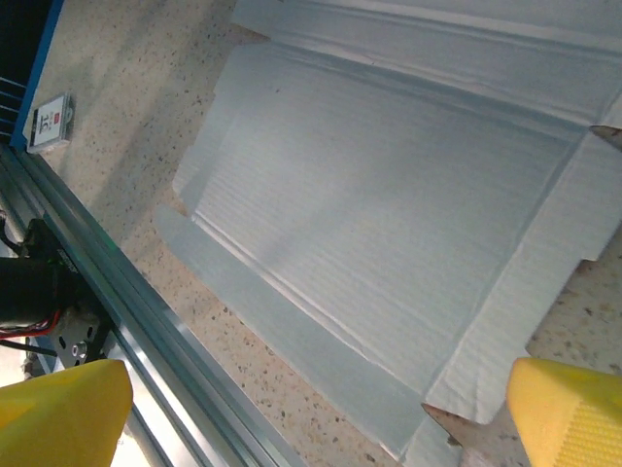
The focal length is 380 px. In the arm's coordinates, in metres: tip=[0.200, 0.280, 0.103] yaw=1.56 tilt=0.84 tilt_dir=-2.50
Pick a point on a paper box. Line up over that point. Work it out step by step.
Paper box: pixel (389, 215)
Going straight down, the gripper lands at: (434, 344)
Gap right in the image ≈ -0.018 m
Gap up in the image ≈ 0.061 m
Image right, in the arm's axes = (cos(yaw), sin(yaw)) = (cos(1.56), sin(1.56)) = (0.011, 1.000)
Image up, in the arm's axes = (-sin(yaw), cos(yaw)) = (-1.000, 0.011)
Move = gap right * image right + gap up * image up = -0.018 * (0.011, 1.000) + 0.061 * (-1.000, 0.011) = (-0.061, -0.017) m
New position = tip + move = (0.200, 0.280) + (-0.061, -0.017) = (0.139, 0.263) m
Length of the move = sqrt((-0.061)^2 + (-0.017)^2) = 0.063 m
Already lined up (within 0.02 m)? 0.063 >= 0.02, so no
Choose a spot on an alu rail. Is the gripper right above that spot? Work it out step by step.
Alu rail: pixel (127, 293)
Going straight down, the gripper lands at: (434, 344)
Gap right in the image ≈ -0.251 m
Gap up in the image ≈ 0.028 m
Image right, in the arm's axes = (cos(yaw), sin(yaw)) = (cos(1.56), sin(1.56)) = (0.011, 1.000)
Image up, in the arm's axes = (-sin(yaw), cos(yaw)) = (-1.000, 0.011)
Move = gap right * image right + gap up * image up = -0.251 * (0.011, 1.000) + 0.028 * (-1.000, 0.011) = (-0.031, -0.251) m
New position = tip + move = (0.200, 0.280) + (-0.031, -0.251) = (0.169, 0.029) m
Length of the move = sqrt((-0.031)^2 + (-0.251)^2) = 0.253 m
Lined up (within 0.02 m)? 0.253 >= 0.02, so no
